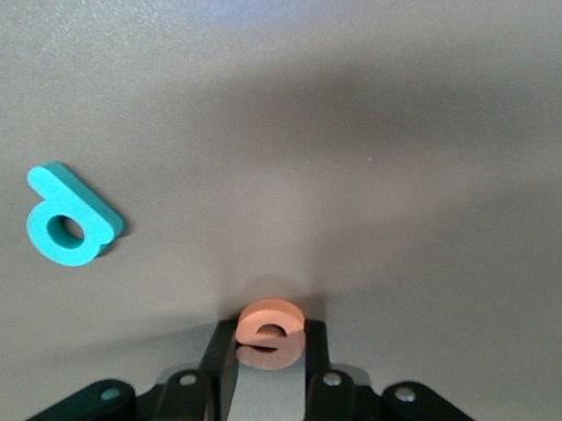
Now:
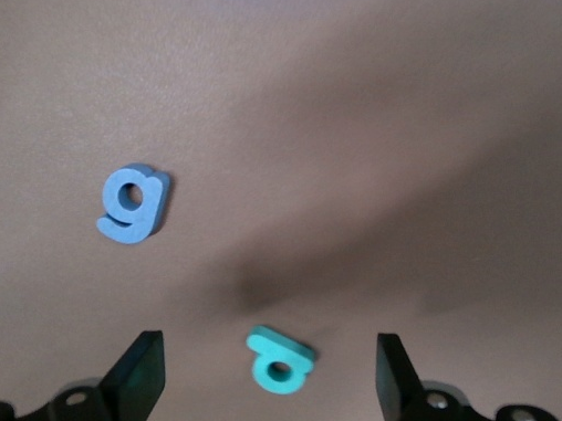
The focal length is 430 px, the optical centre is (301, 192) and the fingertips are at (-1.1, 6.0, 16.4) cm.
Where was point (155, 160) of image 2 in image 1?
out of view
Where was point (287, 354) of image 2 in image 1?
[82, 210]
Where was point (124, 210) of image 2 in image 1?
out of view
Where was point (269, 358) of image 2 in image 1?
[55, 208]
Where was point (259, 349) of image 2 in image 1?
[44, 191]
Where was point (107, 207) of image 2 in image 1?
out of view
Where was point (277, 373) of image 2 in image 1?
[61, 233]
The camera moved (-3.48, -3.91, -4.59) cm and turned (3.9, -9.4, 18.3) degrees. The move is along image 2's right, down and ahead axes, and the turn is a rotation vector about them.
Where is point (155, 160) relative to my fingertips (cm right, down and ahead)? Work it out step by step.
In image 1: out of view, so can't triangulate
Estimated depth ~ 17.9 cm
Right of the camera = (x - centre x) * depth / focal length = (155 - 301) * 17.9 / 430 = -6.1 cm
Down from the camera = (y - centre y) * depth / focal length = (160 - 192) * 17.9 / 430 = -1.3 cm
From the fingertips = (right, down, depth) - fingertips = (-6.1, -1.3, 17.9) - (-1.1, 6.0, 16.4) = (-5.0, -7.3, 1.5) cm
Is that point where the fingertips would close? no
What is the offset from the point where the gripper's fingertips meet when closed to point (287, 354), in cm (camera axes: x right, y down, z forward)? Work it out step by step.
In image 1: (82, 210)
Lens distortion: small
Without the rotation = (82, 210) rotated by (-3.9, 9.4, -18.3) degrees = (182, 291)
Parallax in x = 182 - 287 = -105 px
Pixels from centre = 182 - 301 = -119 px
Depth = (focal length * move right - pixels from centre * move ahead) / parallax = (430 * (-3.48) - (-119) * (-4.59)) / (-105) = (-1496.4 - 546.21) / (-105) = -2042.61 / (-105) = 19.5 cm
Right of the camera = (x - centre x) * depth / focal length = (287 - 301) * 19.5 / 430 = -0.6 cm
Down from the camera = (y - centre y) * depth / focal length = (354 - 192) * 19.5 / 430 = 7.3 cm
From the fingertips = (right, down, depth) - fingertips = (-0.6, 7.3, 19.5) - (-1.1, 6.0, 16.4) = (0.5, 1.3, 3.1) cm
Is that point where the fingertips would close? no
